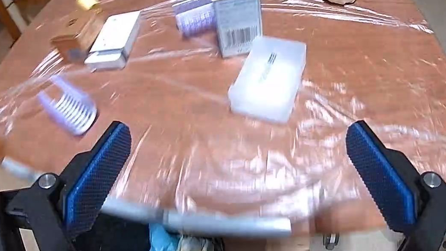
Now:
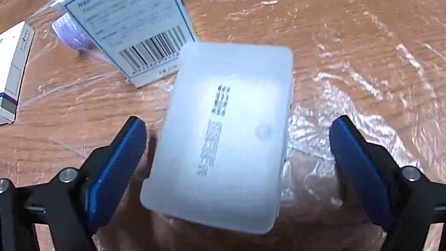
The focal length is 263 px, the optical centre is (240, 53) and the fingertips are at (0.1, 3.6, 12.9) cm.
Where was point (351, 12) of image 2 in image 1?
[342, 38]
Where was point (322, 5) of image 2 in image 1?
[327, 33]
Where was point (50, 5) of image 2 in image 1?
[156, 7]
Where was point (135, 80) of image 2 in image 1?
[224, 52]
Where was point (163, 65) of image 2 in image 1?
[242, 46]
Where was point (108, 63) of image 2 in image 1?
[206, 44]
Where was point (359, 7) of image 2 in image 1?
[348, 37]
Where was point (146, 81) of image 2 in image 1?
[229, 54]
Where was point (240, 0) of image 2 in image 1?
[283, 25]
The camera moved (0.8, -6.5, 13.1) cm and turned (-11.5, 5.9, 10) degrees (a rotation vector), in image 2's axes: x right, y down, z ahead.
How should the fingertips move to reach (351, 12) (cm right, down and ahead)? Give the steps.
Match in image 1: (342, 38)
Lens distortion: small
Without the rotation = (342, 38) rotated by (11.5, -5.9, -10) degrees = (306, -30)
Shift in x = 306 - 351 = -45 px
Pixels from centre = 306 - 240 = 66 px
Depth = (focal length * move right - pixels from centre * move ahead) / shift = (263 * 0.8 - 66 * 13.1) / (-45) = (210.4 - 864.6) / (-45) = -654.2 / (-45) = 14.5 cm
Right of the camera ≈ 6.6 cm
Down from the camera ≈ -2.5 cm
Offset = (right, down, depth) - fingertips = (6.6, -2.5, 14.5) - (0.1, 3.6, 12.9) = (6.5, -6.1, 1.6) cm
If I closed now, would that point be between the fingertips? no
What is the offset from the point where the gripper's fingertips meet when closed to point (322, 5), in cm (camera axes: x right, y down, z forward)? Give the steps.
Match in image 1: (327, 33)
Lens distortion: small
Without the rotation = (327, 33) rotated by (11.5, -5.9, -10) degrees = (291, -33)
Shift in y = -33 - 5 = -38 px
Pixels from centre = -33 - 53 = -86 px
Depth = (focal length * move down - pixels from centre * move ahead) / shift = (263 * (-6.5) - (-86) * 13.1) / (-38) = (-1709.5 - (-1126.6)) / (-38) = -582.9 / (-38) = 15.3 cm
Right of the camera ≈ 5.0 cm
Down from the camera ≈ -3.0 cm
Offset = (right, down, depth) - fingertips = (5.0, -3.0, 15.3) - (0.1, 3.6, 12.9) = (4.9, -6.6, 2.4) cm
If I closed now, would that point be between the fingertips? no
